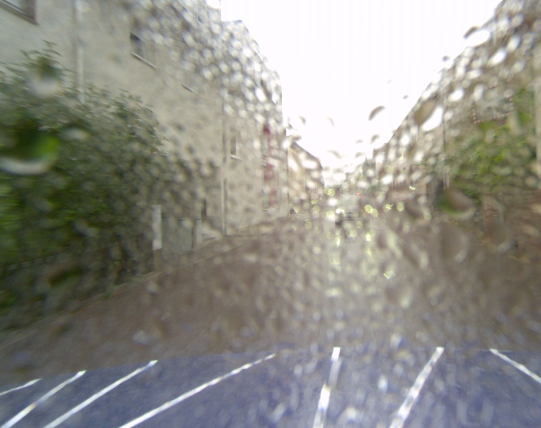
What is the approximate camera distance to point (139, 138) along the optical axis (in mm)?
5554

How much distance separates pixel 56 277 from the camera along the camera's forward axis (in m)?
4.45

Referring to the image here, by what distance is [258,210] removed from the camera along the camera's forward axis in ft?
53.2

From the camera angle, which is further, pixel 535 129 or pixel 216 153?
pixel 216 153

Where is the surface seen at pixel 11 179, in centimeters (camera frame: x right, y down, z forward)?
(-291, -43, 433)

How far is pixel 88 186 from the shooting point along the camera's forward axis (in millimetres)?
4671

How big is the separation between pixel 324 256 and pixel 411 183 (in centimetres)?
1832

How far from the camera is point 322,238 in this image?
11255mm

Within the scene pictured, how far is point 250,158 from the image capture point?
1515cm

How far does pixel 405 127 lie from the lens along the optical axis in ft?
75.1

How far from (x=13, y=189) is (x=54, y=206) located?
0.55 meters

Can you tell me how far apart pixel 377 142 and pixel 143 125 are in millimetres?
47448

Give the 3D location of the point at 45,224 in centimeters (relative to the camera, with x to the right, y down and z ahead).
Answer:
(-285, 11, 483)

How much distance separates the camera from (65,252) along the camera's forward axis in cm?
499

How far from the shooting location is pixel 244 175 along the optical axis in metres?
14.4

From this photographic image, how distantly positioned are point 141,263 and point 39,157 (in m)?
2.27

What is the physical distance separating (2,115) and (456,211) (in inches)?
523

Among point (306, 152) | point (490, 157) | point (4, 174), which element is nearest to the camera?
point (4, 174)

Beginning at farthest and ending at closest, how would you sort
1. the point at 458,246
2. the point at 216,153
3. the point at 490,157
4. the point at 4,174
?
the point at 216,153
the point at 458,246
the point at 490,157
the point at 4,174

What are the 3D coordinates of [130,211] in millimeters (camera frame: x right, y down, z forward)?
(-2158, -69, 5609)

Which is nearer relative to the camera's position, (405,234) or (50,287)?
(50,287)

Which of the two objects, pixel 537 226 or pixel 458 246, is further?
pixel 458 246

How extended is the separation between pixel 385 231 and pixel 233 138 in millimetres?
7847
